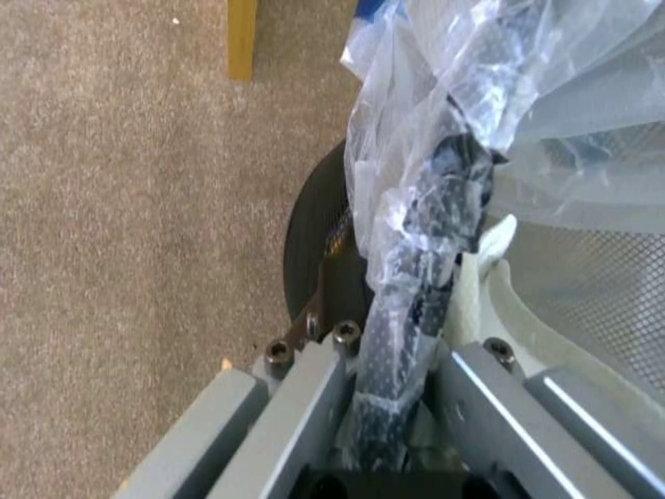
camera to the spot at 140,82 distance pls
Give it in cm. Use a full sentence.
Measured from the camera, the spot at 140,82 is 34.7 cm away.

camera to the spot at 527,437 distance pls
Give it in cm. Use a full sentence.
Measured from the camera, the spot at 527,437 is 6.9 cm away.

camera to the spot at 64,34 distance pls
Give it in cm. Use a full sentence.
Measured from the camera, the spot at 64,34 is 33.4 cm away.

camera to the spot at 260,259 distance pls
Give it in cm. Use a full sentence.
Measured from the camera, the spot at 260,259 is 36.0 cm away.

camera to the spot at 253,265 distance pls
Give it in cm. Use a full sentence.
Measured from the camera, the spot at 253,265 is 35.7 cm away.

